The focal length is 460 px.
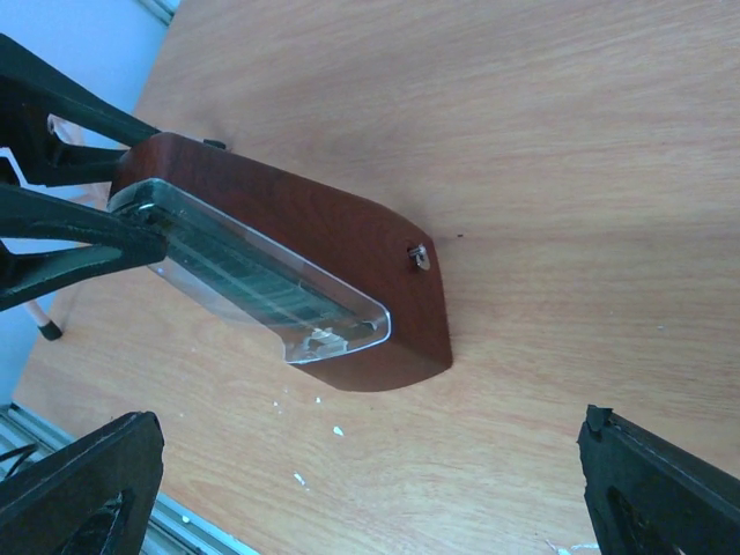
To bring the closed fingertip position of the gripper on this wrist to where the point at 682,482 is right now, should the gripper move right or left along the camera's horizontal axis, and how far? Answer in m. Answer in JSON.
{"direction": "right", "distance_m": 0.044}

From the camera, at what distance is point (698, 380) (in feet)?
0.713

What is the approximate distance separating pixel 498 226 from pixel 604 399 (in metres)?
0.124

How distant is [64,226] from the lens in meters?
0.154

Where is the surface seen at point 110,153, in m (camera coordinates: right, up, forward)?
(-0.118, 0.056, 0.207)

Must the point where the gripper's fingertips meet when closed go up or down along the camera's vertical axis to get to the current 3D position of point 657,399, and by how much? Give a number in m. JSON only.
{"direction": "down", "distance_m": 0.029}

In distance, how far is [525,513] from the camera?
9.40 inches

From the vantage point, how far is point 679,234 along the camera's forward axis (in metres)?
0.243

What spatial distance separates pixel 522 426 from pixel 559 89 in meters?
0.227

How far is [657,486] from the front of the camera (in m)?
0.069

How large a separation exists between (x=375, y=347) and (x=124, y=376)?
14.43 inches

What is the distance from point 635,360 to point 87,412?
539mm

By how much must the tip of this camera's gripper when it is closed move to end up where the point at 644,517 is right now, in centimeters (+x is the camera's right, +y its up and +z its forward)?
(4.4, -0.6, -2.2)

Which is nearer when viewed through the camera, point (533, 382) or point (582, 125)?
point (533, 382)

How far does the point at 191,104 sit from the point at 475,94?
435mm

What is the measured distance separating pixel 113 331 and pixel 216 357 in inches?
7.88

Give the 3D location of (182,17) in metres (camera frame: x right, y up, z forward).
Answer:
(-0.312, 0.432, 0.759)

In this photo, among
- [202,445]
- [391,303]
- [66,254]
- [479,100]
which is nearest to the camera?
[66,254]

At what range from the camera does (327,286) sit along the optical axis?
221mm

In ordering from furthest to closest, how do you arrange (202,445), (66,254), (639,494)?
(202,445), (66,254), (639,494)

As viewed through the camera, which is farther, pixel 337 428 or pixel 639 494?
pixel 337 428

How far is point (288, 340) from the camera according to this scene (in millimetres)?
267

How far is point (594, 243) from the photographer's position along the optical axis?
0.873 ft

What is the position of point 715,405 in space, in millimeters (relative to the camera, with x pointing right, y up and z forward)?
(163, -62, 211)

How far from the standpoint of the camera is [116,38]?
2.541ft

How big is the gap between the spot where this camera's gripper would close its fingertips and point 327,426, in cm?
24.4

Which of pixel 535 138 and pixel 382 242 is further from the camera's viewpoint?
pixel 535 138
